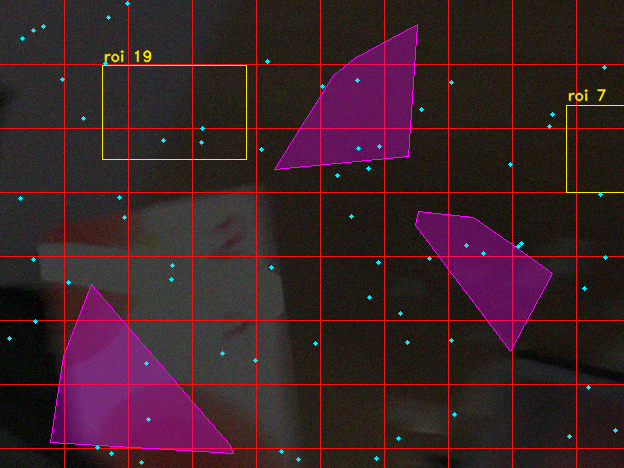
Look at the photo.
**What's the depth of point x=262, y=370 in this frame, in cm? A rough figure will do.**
13 cm

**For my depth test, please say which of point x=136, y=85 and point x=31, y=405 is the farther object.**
point x=136, y=85

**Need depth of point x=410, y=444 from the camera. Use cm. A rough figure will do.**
30 cm

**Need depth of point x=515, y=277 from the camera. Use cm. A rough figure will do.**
29 cm

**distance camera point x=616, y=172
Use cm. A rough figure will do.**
27 cm

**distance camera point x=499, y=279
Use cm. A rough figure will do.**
29 cm

